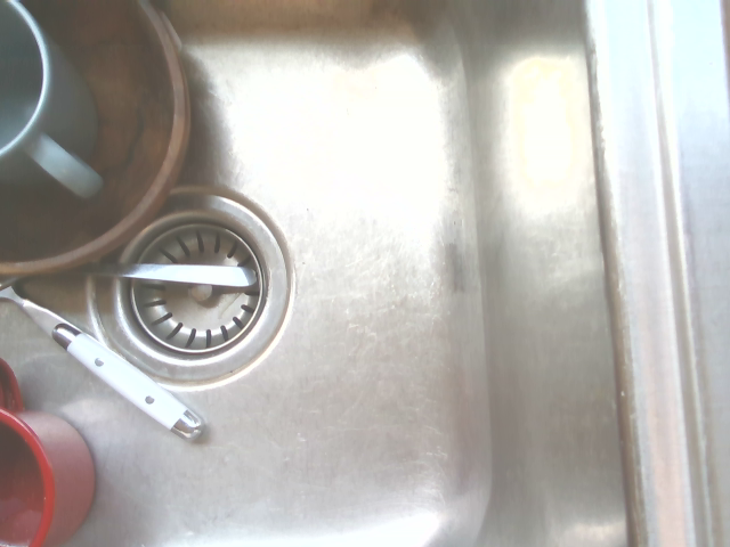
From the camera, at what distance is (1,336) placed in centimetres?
20.7

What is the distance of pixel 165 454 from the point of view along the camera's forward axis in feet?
0.67

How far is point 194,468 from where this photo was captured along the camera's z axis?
0.20m

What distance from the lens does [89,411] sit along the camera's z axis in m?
0.20

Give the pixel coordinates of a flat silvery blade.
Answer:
(189,275)

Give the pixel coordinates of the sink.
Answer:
[376, 342]

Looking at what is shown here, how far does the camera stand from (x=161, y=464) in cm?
20.5

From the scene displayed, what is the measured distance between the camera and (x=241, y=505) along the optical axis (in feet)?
0.67

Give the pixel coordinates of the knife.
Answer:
(124, 375)
